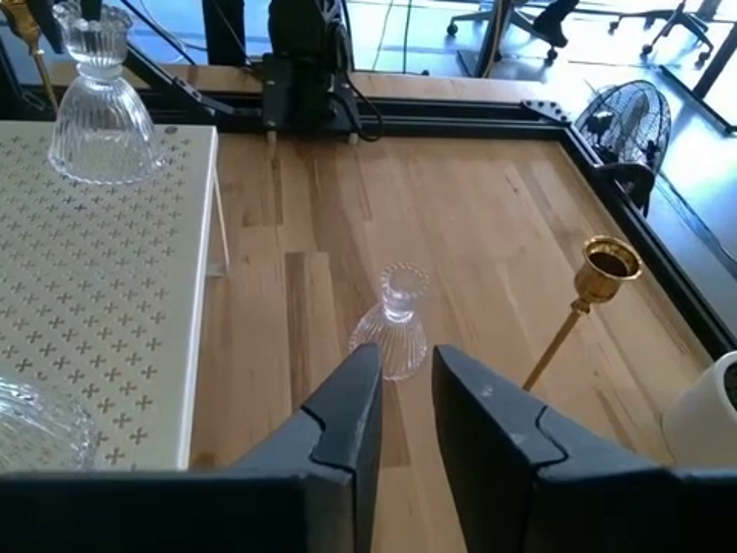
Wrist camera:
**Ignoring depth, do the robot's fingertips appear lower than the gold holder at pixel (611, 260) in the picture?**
Yes.

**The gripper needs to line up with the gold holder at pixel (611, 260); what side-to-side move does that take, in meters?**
0.127 m right.

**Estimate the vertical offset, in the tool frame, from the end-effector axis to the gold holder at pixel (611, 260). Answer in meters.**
It's 0.032 m down in the gripper's frame.

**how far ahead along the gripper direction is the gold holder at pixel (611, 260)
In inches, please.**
Close to 6.7 in.

